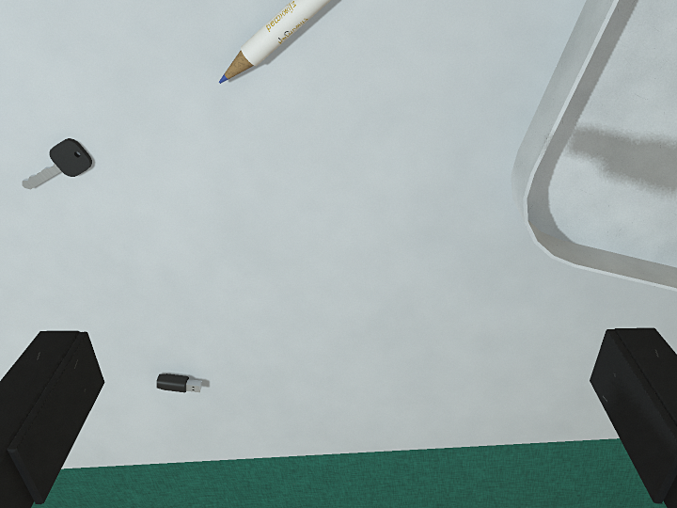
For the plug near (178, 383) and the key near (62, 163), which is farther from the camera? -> plug
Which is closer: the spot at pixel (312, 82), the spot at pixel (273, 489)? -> spot at pixel (312, 82)
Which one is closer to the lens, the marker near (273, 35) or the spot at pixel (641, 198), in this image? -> marker near (273, 35)
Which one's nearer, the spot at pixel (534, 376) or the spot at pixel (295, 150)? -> spot at pixel (295, 150)
